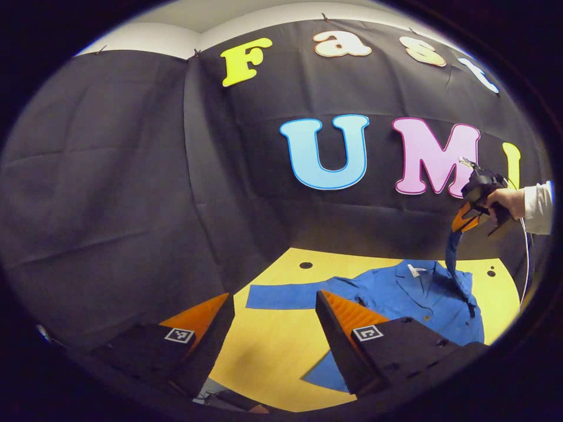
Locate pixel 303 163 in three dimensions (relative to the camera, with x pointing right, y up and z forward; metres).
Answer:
(0.085, 0.205, 0.694)

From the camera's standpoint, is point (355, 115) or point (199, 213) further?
point (199, 213)

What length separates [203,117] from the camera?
725mm

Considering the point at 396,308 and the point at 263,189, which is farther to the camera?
the point at 263,189

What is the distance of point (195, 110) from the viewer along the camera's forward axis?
0.69 m

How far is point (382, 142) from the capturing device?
53.9 centimetres

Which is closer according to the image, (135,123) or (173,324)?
(173,324)

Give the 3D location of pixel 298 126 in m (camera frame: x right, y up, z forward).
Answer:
(0.066, 0.362, 0.640)

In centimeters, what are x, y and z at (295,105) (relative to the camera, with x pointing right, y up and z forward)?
(5.7, 45.4, 60.9)

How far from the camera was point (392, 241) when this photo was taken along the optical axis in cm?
66.0

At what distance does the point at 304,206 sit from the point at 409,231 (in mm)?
454

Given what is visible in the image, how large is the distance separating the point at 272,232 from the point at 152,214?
1.811 feet

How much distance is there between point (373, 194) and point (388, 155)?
0.18m

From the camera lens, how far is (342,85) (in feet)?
1.64

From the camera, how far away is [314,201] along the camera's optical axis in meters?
0.74

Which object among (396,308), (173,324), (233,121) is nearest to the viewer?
(173,324)

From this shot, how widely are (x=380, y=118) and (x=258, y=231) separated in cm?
76.4

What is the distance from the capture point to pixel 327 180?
0.68 m

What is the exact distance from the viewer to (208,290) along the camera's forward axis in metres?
0.79

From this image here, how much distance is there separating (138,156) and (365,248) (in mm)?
1029

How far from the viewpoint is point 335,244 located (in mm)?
779

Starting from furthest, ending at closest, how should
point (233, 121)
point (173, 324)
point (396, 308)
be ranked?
point (233, 121), point (396, 308), point (173, 324)

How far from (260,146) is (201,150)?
0.883 ft
